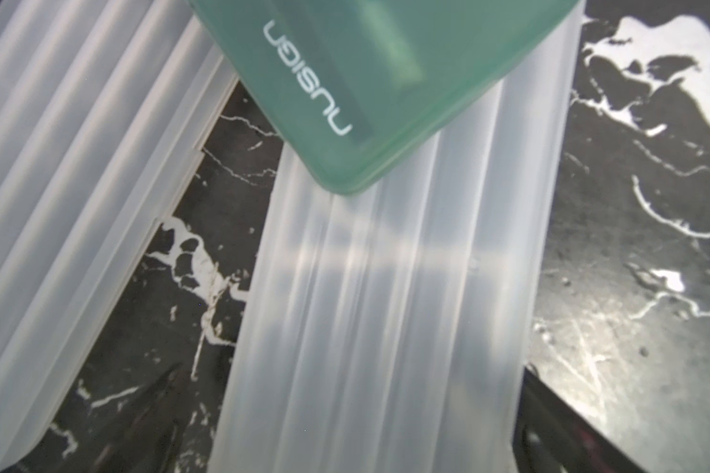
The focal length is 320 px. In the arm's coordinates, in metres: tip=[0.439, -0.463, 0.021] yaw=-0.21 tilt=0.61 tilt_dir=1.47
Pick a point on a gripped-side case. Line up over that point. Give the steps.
Gripped-side case: pixel (386, 316)
Going straight down, the gripper lands at: (349, 378)
Error right in the image ≈ 0.011 m
Error up in the image ≈ 0.017 m
Image right, in the arm's axes = (cos(yaw), sin(yaw)) = (cos(-0.21), sin(-0.21)) = (0.978, -0.208)
Image up, in the arm's axes = (-sin(yaw), cos(yaw)) = (0.208, 0.978)
Move = error right * image right + error up * image up = 0.011 * (0.978, -0.208) + 0.017 * (0.208, 0.978) = (0.014, 0.014) m
Target = tip + move = (0.439, -0.463) + (0.014, 0.014) = (0.453, -0.449) m
Length of the move = sqrt(0.014^2 + 0.014^2) = 0.01980 m
Lined up already (within 0.02 m)? 0.01980 < 0.02, so yes
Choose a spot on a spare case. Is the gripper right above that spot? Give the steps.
Spare case: pixel (25, 167)
Going straight down, the gripper lands at: (349, 378)
Error right in the image ≈ -0.103 m
Error up in the image ≈ 0.061 m
Image right, in the arm's axes = (cos(yaw), sin(yaw)) = (cos(-0.21), sin(-0.21)) = (0.978, -0.208)
Image up, in the arm's axes = (-sin(yaw), cos(yaw)) = (0.208, 0.978)
Move = error right * image right + error up * image up = -0.103 * (0.978, -0.208) + 0.061 * (0.208, 0.978) = (-0.088, 0.081) m
Target = tip + move = (0.439, -0.463) + (-0.088, 0.081) = (0.351, -0.382) m
Length of the move = sqrt((-0.088)^2 + 0.081^2) = 0.120 m
Lined up (within 0.02 m)? 0.120 >= 0.02, so no
